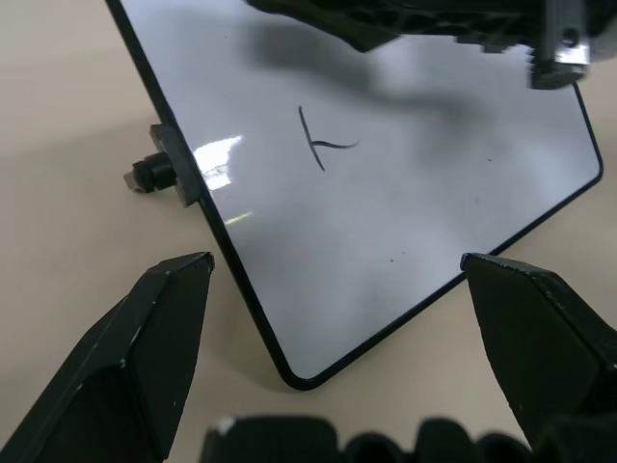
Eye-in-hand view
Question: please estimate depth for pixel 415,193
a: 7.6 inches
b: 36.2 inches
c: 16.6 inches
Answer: a

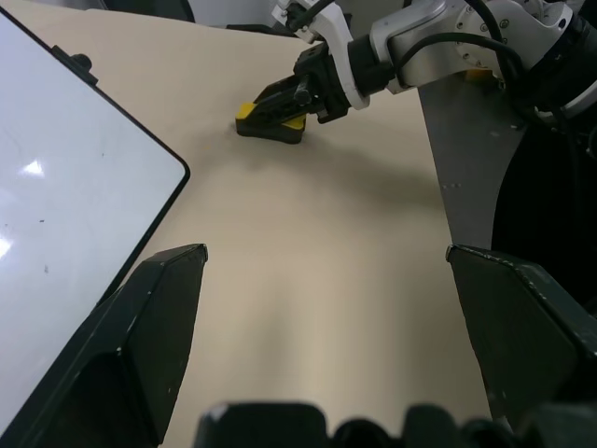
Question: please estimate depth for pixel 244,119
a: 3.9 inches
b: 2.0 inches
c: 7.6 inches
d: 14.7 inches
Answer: d

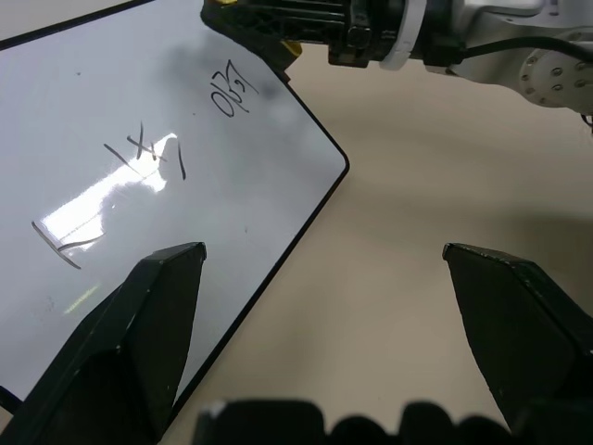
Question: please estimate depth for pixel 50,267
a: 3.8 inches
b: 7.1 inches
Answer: b

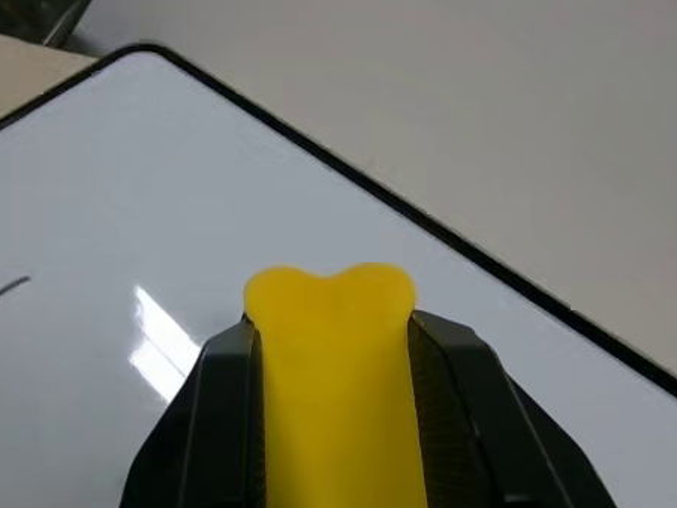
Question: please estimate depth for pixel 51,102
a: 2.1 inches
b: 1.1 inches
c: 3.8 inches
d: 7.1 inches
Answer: d

